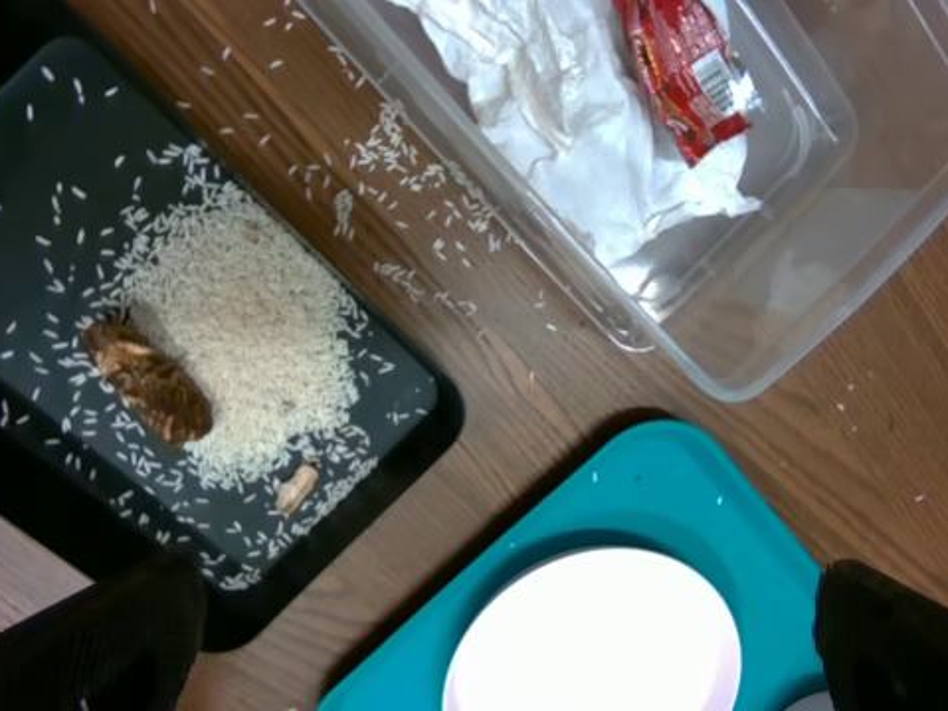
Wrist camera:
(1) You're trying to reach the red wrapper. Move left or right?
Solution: right
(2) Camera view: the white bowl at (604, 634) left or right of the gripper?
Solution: right
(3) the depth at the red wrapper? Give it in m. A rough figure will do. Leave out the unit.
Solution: 0.31
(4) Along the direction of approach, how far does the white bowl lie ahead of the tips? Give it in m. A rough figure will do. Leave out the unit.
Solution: 0.21
